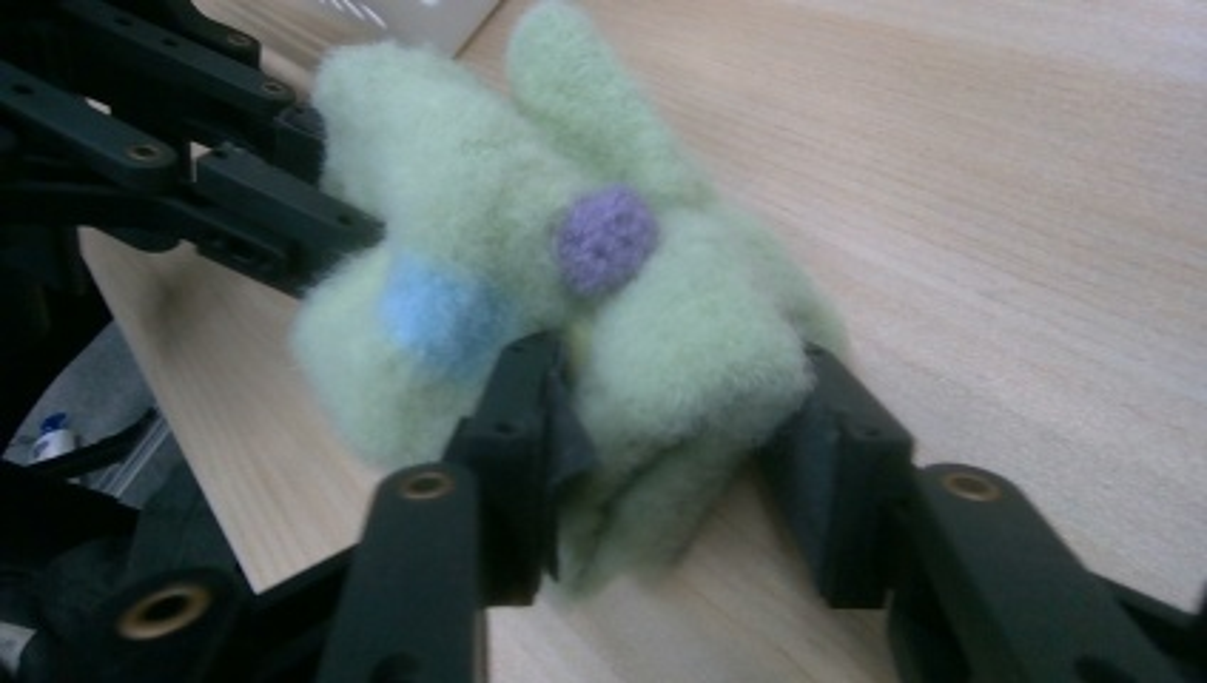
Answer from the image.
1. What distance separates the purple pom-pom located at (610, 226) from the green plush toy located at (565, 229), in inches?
0.3 in
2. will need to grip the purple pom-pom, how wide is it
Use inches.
0.6 in
